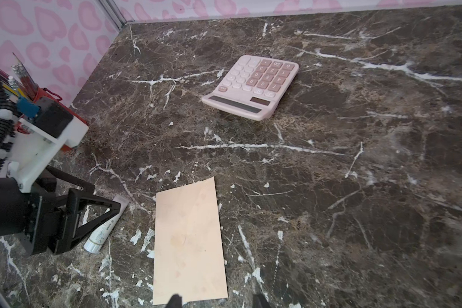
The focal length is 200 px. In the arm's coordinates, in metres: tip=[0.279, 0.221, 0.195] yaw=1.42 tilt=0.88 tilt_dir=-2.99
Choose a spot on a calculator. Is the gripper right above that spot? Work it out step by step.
Calculator: at (248, 93)
Where the gripper would land: (263, 266)
Error right in the image: about -0.002 m
Error up in the image: about 0.253 m
Image right, in the arm's axes = (cos(yaw), sin(yaw)) = (cos(1.42), sin(1.42)) = (0.150, 0.989)
Image up, in the arm's axes = (-sin(yaw), cos(yaw)) = (-0.989, 0.150)
Move = error right * image right + error up * image up = -0.002 * (0.150, 0.989) + 0.253 * (-0.989, 0.150) = (-0.251, 0.036) m
Target = tip + move = (0.279, 0.221) + (-0.251, 0.036) = (0.028, 0.257) m
Length of the move = sqrt((-0.251)^2 + 0.036^2) = 0.254 m
Lined up (within 0.02 m)? 0.254 >= 0.02, so no
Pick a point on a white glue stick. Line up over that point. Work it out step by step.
White glue stick: at (101, 235)
Where the gripper would land: (263, 266)
Error right in the image: about -0.268 m
Error up in the image: about 0.043 m
Image right, in the arm's axes = (cos(yaw), sin(yaw)) = (cos(1.42), sin(1.42)) = (0.150, 0.989)
Image up, in the arm's axes = (-sin(yaw), cos(yaw)) = (-0.989, 0.150)
Move = error right * image right + error up * image up = -0.268 * (0.150, 0.989) + 0.043 * (-0.989, 0.150) = (-0.083, -0.259) m
Target = tip + move = (0.279, 0.221) + (-0.083, -0.259) = (0.196, -0.038) m
Length of the move = sqrt((-0.083)^2 + (-0.259)^2) = 0.272 m
Lined up already (within 0.02 m)? 0.272 >= 0.02, so no
